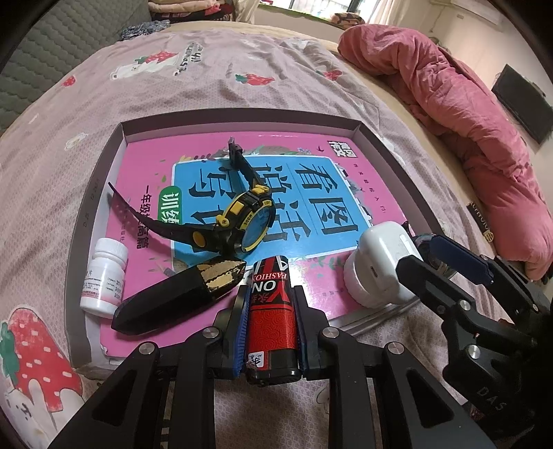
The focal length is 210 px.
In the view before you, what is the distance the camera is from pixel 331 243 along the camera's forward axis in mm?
166

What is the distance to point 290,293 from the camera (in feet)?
0.367

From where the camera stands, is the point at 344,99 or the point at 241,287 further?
the point at 344,99

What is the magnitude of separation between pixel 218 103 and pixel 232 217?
0.228 m

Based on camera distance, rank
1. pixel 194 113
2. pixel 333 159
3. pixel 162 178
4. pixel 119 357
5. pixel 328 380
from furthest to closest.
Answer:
1. pixel 333 159
2. pixel 194 113
3. pixel 162 178
4. pixel 328 380
5. pixel 119 357

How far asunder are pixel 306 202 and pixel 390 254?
0.086 m

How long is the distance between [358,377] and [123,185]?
211 millimetres

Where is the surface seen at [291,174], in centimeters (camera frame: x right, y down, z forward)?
(1.8, -6.0, 19.9)

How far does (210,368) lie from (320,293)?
9.5 cm

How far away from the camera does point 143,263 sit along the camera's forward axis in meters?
0.126

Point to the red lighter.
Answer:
(271, 315)

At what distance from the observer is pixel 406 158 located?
0.307m

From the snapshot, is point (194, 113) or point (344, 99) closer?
point (194, 113)

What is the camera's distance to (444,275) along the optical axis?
0.139 m

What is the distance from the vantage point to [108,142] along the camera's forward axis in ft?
0.463

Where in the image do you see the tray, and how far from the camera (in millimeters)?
(241, 118), 211 millimeters

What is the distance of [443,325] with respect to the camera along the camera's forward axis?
0.252 feet

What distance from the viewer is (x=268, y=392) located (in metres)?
0.114

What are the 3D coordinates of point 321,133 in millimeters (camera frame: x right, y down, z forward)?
(63, -136, 251)
